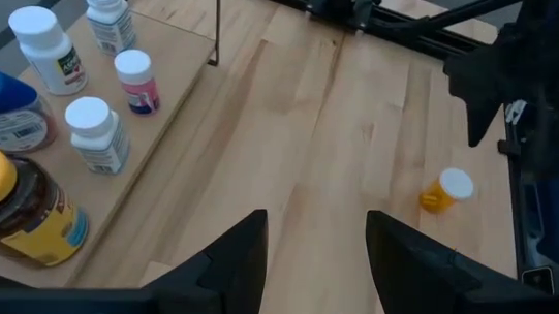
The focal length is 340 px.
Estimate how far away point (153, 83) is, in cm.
40.2
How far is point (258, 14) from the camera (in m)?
0.644
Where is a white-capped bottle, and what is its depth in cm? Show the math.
Pixel: (109, 13)
Edges: (90, 23), (129, 8)
Span in the image = √((129 - 90)² + (23 - 8)²) = 42 px
Real span ≈ 5.2 cm
Depth = focal length · real span / span in the image = 340 · 5.2 / 42 = 42.1 cm
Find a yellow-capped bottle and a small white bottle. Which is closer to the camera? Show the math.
Yellow-capped bottle: pixel (19, 215), depth ≈ 24.7 cm
Small white bottle: pixel (44, 41), depth ≈ 36.1 cm
Compare the depths: 24.7 < 36.1
Answer: yellow-capped bottle
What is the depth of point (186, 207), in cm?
42.8
